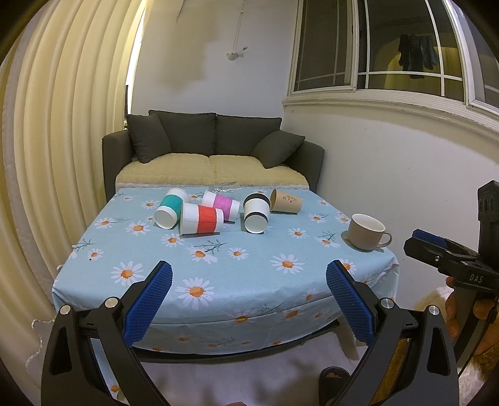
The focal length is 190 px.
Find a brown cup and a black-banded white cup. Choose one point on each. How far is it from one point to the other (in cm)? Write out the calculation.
Brown cup: at (285, 201), depth: about 55.4 cm
Black-banded white cup: at (256, 212), depth: about 44.0 cm
Gap in the image plane: about 9.3 cm
Depth gap = 55.4 - 44.0 = 11.4 cm
Total distance = sqrt(gap in the image plane^2 + depth gap^2) = sqrt(9.3^2 + 11.4^2) = 14.7 cm
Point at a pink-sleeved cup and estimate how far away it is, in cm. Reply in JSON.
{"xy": [221, 203], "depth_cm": 46.4}
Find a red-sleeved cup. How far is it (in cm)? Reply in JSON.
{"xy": [203, 219], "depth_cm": 39.5}
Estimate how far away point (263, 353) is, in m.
0.523
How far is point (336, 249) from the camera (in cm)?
42.9
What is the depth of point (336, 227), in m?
0.533
